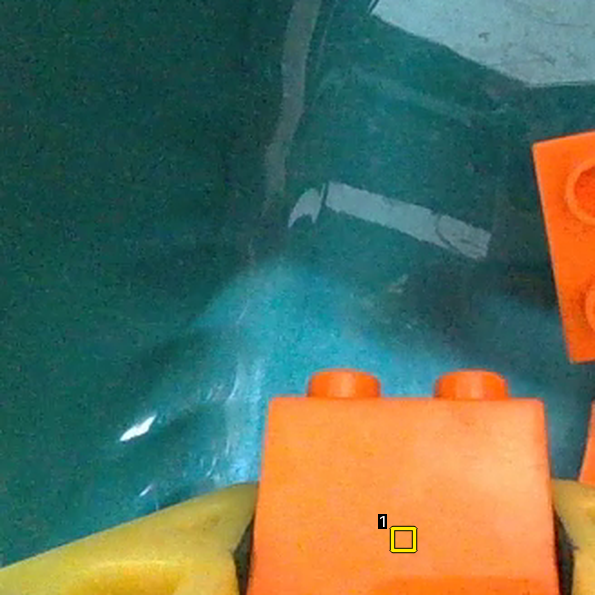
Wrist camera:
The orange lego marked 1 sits 7.2 cm from the camera.
